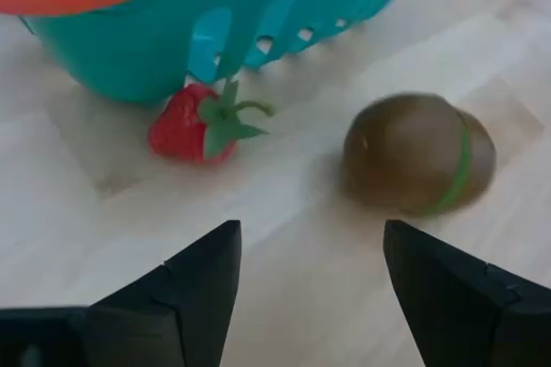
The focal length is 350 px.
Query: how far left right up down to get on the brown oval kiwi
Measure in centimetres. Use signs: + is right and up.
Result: 4.0, 1.9
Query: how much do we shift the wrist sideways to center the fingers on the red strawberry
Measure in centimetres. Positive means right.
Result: -4.2
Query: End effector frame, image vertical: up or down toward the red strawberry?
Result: up
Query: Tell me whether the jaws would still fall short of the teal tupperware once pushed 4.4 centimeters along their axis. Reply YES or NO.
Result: NO
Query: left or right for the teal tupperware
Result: left
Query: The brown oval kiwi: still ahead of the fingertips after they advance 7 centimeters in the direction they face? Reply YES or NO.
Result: NO
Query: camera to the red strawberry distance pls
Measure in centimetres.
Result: 12.7
